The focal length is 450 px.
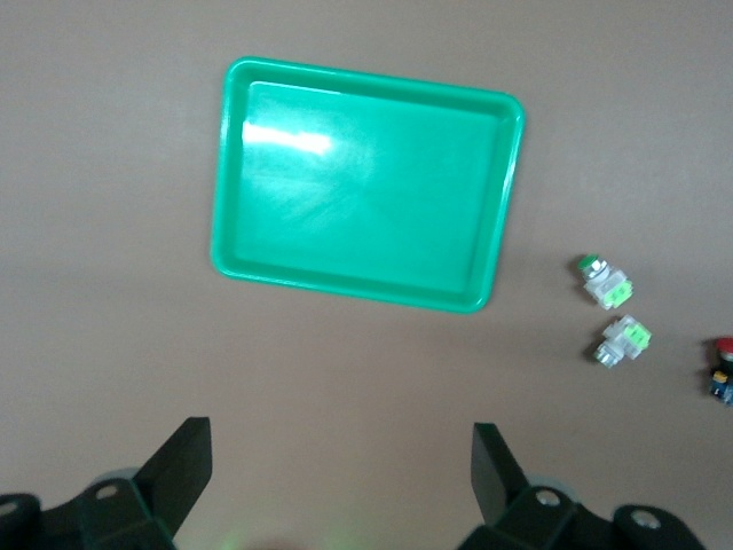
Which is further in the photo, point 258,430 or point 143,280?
point 258,430

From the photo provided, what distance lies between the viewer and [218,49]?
50.5 cm

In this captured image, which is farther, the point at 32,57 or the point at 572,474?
the point at 572,474

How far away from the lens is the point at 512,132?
1.624 ft

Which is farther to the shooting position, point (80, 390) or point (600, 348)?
point (80, 390)

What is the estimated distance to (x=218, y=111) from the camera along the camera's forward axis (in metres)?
0.519

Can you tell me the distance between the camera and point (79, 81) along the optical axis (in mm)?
517

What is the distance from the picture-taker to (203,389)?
59.1 cm

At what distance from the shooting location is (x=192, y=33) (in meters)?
0.503

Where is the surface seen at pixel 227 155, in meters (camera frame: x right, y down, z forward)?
(-0.165, -0.144, 0.511)

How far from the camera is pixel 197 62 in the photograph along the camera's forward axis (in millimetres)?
509

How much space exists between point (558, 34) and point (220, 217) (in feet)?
1.429

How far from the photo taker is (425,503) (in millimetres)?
613

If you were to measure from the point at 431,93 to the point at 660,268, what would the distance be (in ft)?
1.146

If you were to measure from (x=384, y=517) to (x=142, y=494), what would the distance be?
58.6 cm

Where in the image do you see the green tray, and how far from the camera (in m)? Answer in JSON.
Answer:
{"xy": [367, 183], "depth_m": 0.528}

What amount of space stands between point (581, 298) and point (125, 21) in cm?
63.0

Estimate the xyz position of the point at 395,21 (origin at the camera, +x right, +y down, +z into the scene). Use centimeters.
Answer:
(2.9, -28.9, 49.2)
